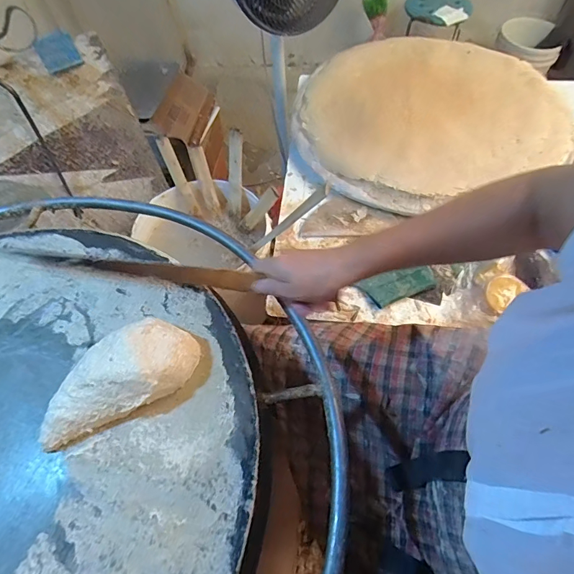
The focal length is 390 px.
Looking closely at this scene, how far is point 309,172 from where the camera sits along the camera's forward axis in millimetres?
882

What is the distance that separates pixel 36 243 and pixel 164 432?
353mm

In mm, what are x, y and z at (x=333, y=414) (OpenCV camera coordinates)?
(54, 144, 449)

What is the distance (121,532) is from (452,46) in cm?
124.4

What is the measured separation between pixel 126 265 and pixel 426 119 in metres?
0.75

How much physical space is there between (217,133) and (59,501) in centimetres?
127.7

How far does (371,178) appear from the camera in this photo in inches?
32.21

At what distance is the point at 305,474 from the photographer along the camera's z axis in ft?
1.97

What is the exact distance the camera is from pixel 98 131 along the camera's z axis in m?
0.86

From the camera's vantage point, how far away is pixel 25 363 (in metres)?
0.49

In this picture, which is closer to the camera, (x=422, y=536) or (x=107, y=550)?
(x=107, y=550)

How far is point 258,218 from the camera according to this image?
0.85 meters

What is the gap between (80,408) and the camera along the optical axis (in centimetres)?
42.1

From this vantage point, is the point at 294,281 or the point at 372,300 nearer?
the point at 294,281

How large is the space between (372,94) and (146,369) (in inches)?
33.21

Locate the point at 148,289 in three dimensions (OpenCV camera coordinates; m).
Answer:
(-0.185, 0.002, 0.535)

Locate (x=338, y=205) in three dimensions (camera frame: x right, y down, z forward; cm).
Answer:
(11.4, -18.0, 83.0)

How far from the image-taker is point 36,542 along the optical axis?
39.4 cm

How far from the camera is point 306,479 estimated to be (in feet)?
1.97

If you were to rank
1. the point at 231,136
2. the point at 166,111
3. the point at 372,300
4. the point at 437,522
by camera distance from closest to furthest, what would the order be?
the point at 437,522 < the point at 372,300 < the point at 231,136 < the point at 166,111

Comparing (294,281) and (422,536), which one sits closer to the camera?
(294,281)

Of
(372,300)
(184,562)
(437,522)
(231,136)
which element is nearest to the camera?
(184,562)

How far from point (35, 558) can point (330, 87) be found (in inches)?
40.68
